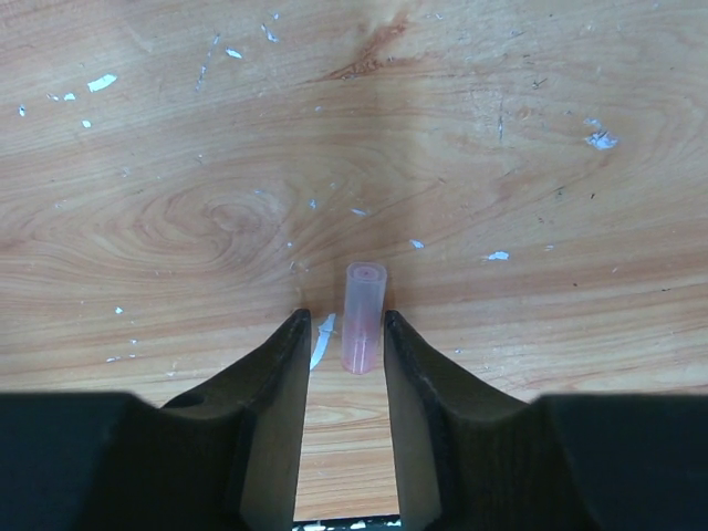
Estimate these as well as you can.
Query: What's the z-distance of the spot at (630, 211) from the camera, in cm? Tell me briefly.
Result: The distance from the camera to the spot at (630, 211) is 12.6 centimeters.
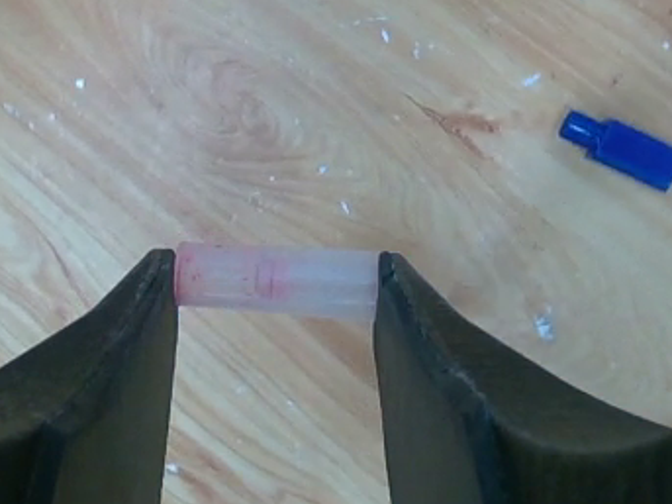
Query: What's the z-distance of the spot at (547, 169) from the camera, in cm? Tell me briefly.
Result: The distance from the camera to the spot at (547, 169) is 23.3 centimeters.
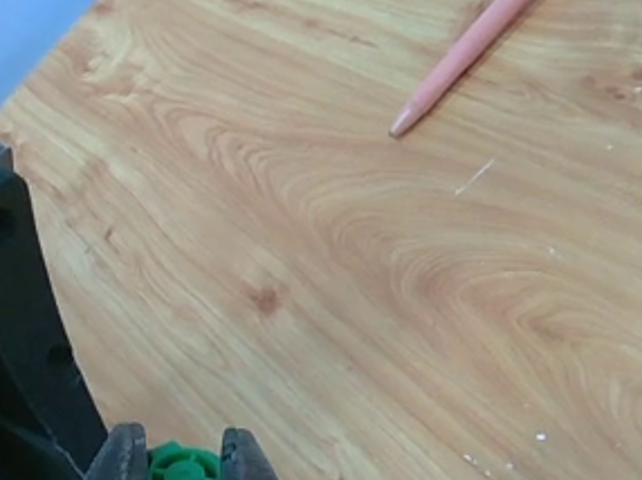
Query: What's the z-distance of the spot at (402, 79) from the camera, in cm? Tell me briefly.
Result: The distance from the camera to the spot at (402, 79) is 43.8 centimeters.
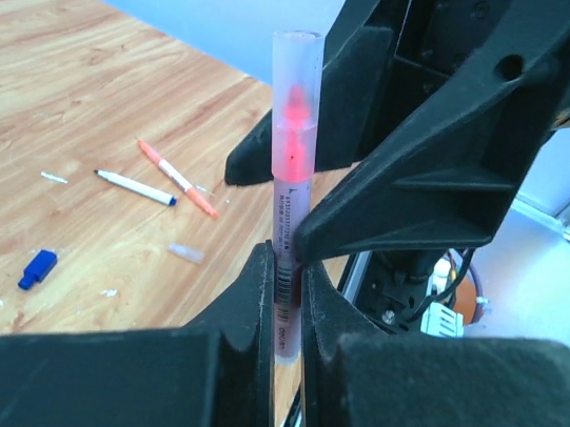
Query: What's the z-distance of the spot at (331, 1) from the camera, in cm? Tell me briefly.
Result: The distance from the camera to the spot at (331, 1) is 61.4 centimeters.
